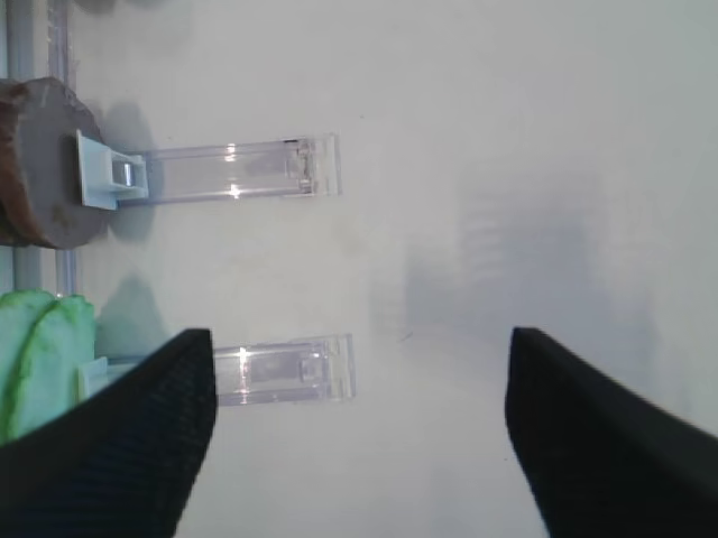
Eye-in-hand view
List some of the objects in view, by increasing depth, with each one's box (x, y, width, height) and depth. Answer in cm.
green plush object: [0, 290, 55, 154], 25.7 cm
green plush object: [7, 296, 88, 144], 26.3 cm
brown round object: [0, 78, 110, 171], 26.7 cm
white plastic clip: [77, 130, 72, 80], 30.1 cm
clear plastic rail: [85, 334, 271, 72], 33.8 cm
clear plastic rail: [120, 134, 220, 72], 34.1 cm

